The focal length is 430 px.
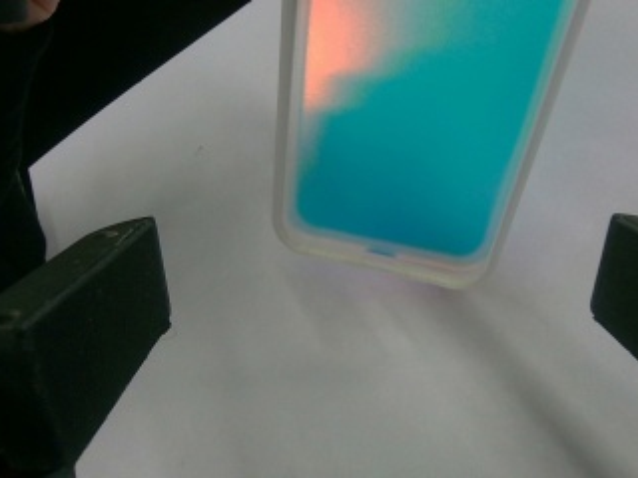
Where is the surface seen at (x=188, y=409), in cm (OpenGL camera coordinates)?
(-5.8, -7.6, -19.7)

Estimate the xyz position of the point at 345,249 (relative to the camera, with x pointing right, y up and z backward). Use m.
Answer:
(0.009, -0.004, -0.149)

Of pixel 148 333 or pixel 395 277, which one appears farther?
pixel 395 277

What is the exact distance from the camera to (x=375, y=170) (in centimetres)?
13.4

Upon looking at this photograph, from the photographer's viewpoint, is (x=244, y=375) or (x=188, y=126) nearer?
(x=244, y=375)

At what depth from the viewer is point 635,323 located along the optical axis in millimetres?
79

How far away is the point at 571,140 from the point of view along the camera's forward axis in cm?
18.8

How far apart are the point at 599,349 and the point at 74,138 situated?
0.414 metres

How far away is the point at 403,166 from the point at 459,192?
19 millimetres

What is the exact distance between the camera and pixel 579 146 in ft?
0.607

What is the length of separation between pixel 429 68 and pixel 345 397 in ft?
0.402

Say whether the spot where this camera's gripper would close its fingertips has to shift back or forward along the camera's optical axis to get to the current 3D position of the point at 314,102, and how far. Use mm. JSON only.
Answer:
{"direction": "forward", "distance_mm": 19}

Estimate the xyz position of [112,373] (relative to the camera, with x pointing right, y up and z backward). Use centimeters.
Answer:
(-3.4, -2.2, -7.4)

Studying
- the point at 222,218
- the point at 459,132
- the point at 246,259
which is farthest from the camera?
the point at 222,218

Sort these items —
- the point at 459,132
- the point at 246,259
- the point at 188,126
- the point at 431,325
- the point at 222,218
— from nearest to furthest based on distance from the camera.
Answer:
the point at 459,132, the point at 431,325, the point at 246,259, the point at 222,218, the point at 188,126

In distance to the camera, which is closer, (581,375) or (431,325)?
(581,375)

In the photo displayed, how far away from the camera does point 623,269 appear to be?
81mm

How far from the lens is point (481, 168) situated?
0.126 meters

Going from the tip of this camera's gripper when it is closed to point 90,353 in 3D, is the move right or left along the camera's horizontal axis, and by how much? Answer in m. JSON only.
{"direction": "left", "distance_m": 0.051}

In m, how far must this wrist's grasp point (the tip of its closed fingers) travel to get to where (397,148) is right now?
0.039

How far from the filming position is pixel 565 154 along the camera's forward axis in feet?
0.608

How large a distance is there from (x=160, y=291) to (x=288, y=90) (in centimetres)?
7.3

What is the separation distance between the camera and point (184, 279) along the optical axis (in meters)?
0.243

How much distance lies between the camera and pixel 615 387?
0.132 m

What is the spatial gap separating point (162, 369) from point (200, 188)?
0.117m

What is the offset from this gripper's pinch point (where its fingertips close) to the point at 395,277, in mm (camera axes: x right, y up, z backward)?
(17, -11, -77)

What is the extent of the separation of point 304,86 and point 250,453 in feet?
0.458
